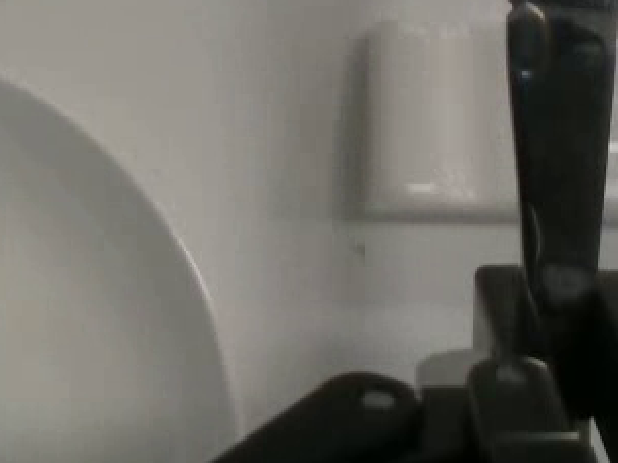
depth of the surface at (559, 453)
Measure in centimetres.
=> 11.8 centimetres
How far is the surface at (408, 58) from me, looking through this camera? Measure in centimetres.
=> 26.4 centimetres
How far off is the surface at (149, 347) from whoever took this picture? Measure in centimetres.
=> 26.5 centimetres
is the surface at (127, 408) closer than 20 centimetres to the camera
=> Nope
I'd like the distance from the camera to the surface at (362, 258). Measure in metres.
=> 0.275 metres
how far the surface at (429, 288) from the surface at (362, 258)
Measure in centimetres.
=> 1.6 centimetres
